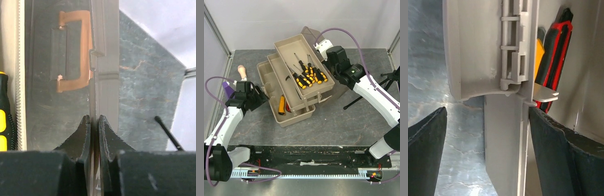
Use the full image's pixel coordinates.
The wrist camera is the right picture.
The along-axis distance from the fingertips to the toolbox at pixel <476, 35> works out to 3 cm.
